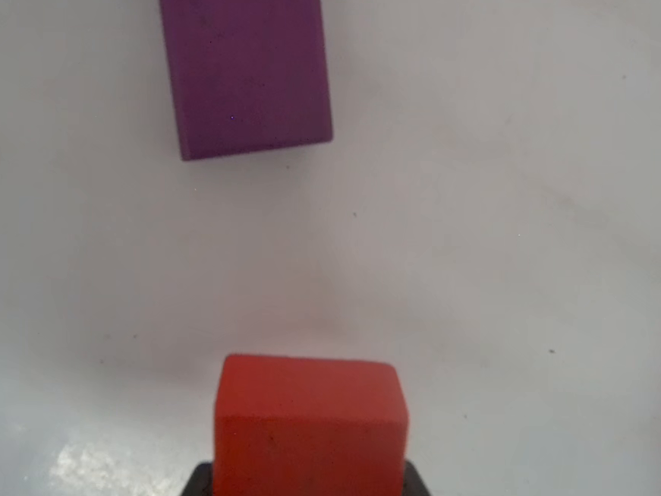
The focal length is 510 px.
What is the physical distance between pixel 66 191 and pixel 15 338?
3.0 cm

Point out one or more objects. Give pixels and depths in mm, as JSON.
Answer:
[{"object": "red block", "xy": [310, 456], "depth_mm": 80}]

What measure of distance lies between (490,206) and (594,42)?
0.043 metres

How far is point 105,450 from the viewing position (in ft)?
0.366

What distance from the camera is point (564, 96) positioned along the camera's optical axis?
11.9 cm

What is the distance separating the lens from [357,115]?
0.108 metres

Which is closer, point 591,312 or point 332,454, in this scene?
point 332,454

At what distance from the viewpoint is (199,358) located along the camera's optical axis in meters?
0.112

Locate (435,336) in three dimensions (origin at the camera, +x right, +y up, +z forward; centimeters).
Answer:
(2.4, -1.9, 12.4)

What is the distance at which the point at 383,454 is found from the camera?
3.20 inches

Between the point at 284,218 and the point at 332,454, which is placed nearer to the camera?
the point at 332,454

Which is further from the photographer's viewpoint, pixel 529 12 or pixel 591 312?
pixel 591 312

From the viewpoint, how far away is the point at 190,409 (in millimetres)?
114

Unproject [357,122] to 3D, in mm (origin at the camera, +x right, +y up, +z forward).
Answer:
(6, 25, 108)

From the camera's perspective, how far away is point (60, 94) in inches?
3.67

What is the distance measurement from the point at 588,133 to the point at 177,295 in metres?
0.101

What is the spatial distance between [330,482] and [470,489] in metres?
0.069

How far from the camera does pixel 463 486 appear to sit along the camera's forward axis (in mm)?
136
